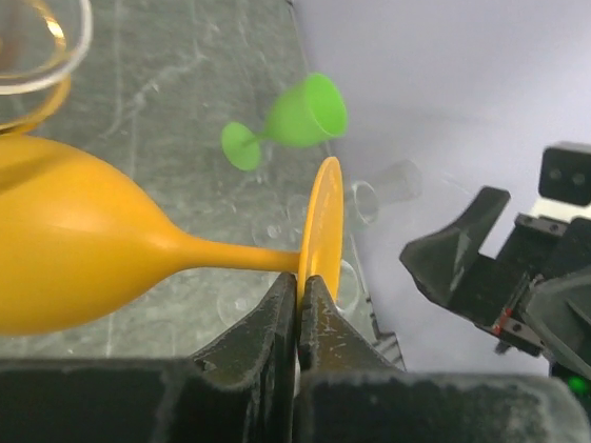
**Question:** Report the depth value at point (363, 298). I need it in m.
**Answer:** The depth is 0.834 m.

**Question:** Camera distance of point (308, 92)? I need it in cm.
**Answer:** The depth is 57.7 cm.

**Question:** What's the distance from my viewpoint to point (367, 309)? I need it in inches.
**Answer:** Point (367, 309) sits about 32.9 in away.

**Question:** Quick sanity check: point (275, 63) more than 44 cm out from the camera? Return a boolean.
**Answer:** True

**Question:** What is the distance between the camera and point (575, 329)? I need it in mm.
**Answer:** Close to 240 mm.

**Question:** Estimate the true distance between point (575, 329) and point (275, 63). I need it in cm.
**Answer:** 67.7 cm or so.

